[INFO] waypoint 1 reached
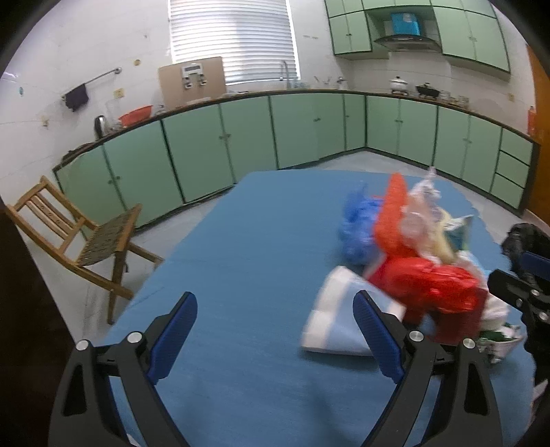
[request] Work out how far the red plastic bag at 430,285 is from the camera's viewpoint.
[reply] 0.13 metres.
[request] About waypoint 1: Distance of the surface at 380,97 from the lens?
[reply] 1.81 metres.
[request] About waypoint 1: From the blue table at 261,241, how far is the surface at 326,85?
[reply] 2.75 metres.
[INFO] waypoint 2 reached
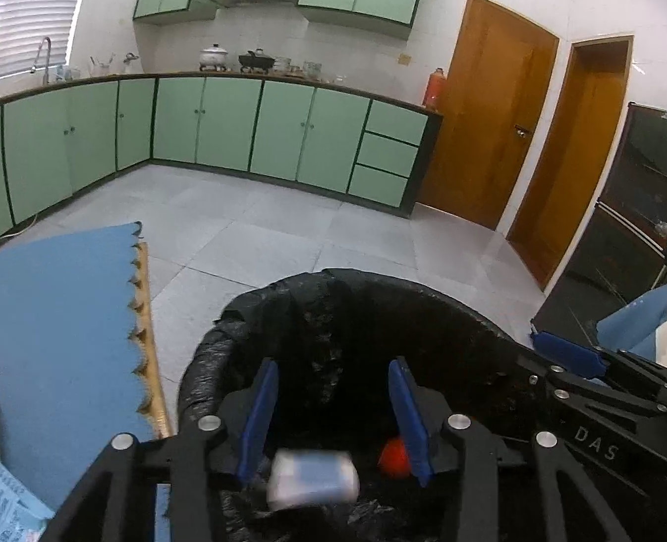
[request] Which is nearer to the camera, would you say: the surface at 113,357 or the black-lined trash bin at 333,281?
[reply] The surface at 113,357.
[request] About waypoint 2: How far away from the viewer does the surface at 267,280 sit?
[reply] 1.17 metres.
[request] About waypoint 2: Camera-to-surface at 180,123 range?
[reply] 1.91 metres.
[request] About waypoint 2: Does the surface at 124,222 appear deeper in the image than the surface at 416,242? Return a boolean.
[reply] False
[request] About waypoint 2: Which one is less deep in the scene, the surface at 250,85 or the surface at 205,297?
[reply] The surface at 205,297.
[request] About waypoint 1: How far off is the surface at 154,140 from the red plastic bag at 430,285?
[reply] 1.56 metres.
